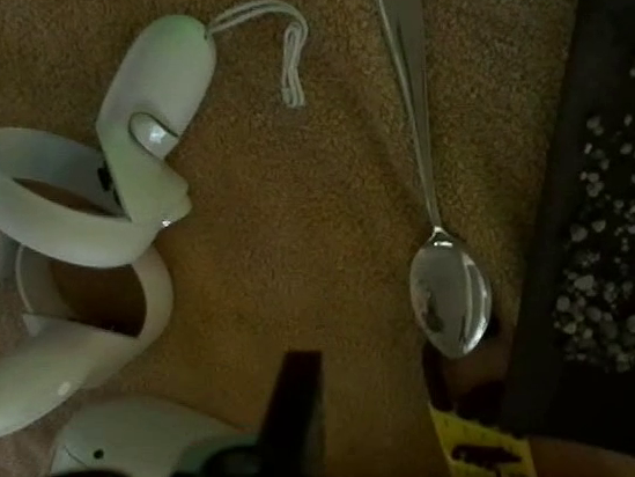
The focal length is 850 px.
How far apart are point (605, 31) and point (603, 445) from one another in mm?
211

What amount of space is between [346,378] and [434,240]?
0.109 meters

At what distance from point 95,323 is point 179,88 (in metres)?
0.175

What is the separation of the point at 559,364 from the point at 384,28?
18.8cm

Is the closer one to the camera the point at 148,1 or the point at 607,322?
the point at 607,322

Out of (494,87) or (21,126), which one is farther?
(21,126)

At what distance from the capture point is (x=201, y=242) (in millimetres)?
487

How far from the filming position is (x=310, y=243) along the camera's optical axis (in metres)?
0.462

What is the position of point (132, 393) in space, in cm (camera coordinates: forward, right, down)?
(55.3, -11.8, 10.0)

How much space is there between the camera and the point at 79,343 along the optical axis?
503 millimetres

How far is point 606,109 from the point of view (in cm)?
37.3

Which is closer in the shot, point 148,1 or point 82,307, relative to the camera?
point 148,1

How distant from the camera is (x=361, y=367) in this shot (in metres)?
0.483

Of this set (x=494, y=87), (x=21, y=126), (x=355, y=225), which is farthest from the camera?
(x=21, y=126)

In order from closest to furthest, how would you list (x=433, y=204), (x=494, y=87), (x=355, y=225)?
1. (x=494, y=87)
2. (x=433, y=204)
3. (x=355, y=225)

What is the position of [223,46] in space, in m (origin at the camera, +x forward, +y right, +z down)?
(0.435, -0.046, -0.095)

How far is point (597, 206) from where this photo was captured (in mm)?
391

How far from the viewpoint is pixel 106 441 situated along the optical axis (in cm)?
52.3

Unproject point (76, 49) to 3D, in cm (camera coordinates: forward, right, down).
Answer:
(46.5, -12.5, -9.9)

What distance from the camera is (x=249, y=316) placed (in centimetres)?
49.6

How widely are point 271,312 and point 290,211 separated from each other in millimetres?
65

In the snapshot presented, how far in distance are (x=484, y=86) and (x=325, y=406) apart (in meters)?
0.215

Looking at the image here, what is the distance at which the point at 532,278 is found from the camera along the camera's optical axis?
0.413 metres
